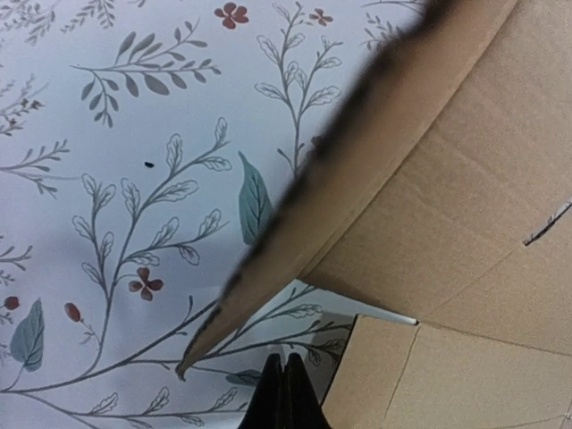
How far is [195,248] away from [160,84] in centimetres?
6.9

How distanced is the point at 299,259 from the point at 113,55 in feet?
0.387

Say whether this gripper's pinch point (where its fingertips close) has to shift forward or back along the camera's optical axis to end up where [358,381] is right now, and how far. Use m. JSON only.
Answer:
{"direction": "forward", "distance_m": 0.023}

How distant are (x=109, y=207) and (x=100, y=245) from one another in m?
0.015

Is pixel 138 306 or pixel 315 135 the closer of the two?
pixel 138 306

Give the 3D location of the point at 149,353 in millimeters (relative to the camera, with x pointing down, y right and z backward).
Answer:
(54, -50, -99)

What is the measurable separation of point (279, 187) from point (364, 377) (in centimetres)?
9.0

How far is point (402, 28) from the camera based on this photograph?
0.487ft

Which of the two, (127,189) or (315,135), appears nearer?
(127,189)

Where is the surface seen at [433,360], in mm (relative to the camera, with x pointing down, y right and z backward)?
(74, 74, -125)

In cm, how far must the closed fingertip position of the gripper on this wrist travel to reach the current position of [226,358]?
2.6

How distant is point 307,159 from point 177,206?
5.5 cm

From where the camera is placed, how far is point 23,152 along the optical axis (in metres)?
0.094

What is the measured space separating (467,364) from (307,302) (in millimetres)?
103

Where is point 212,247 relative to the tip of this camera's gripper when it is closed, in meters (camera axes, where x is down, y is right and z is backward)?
(-0.039, -0.027, -0.017)

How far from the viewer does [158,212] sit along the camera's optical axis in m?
0.107

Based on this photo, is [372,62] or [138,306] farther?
[372,62]

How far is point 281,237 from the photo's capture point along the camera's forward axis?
0.115 m

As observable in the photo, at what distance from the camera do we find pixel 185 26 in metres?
0.118

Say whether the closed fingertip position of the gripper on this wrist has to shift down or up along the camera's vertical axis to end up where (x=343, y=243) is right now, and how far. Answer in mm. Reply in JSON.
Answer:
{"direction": "up", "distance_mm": 41}

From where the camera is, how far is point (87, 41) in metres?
0.106

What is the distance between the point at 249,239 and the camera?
11.4cm

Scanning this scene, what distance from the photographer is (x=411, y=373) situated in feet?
0.400

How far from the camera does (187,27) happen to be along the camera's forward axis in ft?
0.386

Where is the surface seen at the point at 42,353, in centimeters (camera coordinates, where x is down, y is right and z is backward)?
(5.8, -9.7, -8.7)
